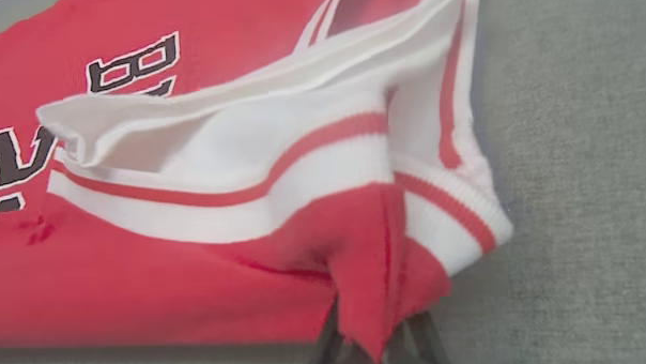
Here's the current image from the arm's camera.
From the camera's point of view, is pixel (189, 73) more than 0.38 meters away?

no

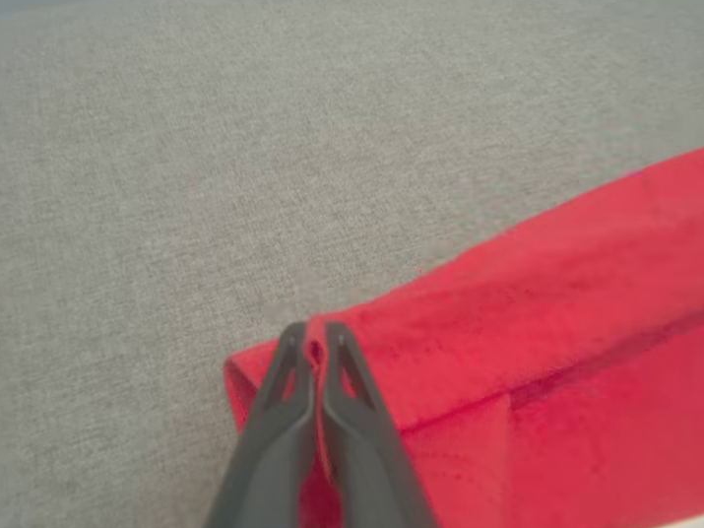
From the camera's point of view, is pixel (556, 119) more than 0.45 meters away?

no

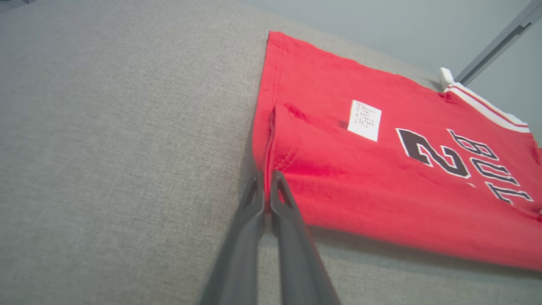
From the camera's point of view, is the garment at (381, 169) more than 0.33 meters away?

no

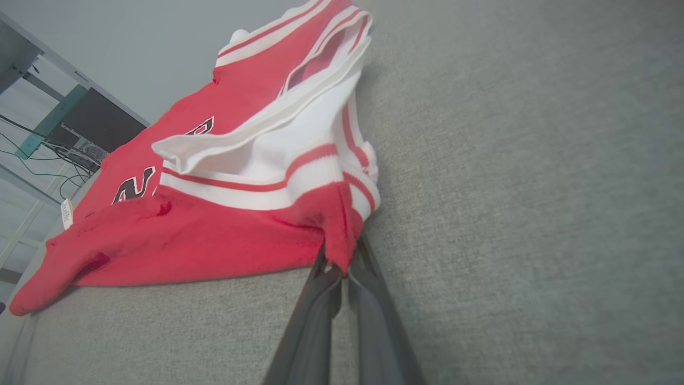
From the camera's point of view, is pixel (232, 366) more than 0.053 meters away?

yes

